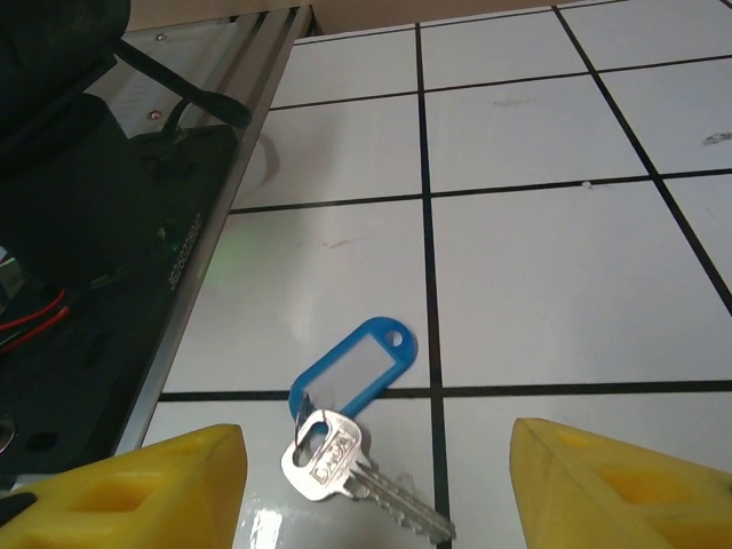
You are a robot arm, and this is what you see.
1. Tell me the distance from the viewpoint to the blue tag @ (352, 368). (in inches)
6.1
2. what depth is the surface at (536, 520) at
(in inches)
3.2
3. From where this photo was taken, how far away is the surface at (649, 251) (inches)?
6.8
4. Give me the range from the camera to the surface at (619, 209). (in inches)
7.4
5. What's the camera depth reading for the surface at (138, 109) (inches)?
12.5
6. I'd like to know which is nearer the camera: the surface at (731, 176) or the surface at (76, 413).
surface at (76, 413)
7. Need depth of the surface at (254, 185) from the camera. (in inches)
9.4
